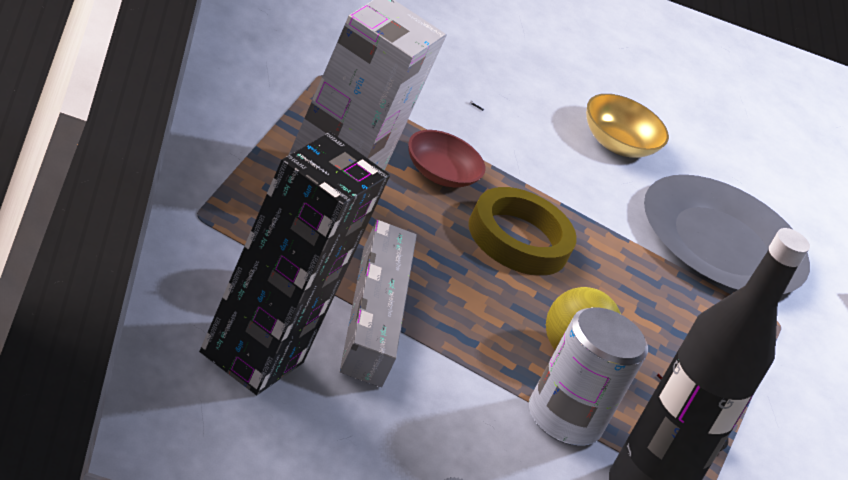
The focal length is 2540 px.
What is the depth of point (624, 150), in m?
2.70
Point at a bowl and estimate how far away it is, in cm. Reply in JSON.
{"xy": [445, 158], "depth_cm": 258.8}
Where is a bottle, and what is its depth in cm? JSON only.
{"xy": [712, 375], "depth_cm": 217.4}
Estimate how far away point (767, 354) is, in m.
2.17
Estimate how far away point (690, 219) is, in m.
2.67
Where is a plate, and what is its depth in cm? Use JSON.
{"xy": [716, 228], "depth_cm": 267.7}
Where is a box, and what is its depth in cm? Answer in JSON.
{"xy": [378, 304], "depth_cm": 229.9}
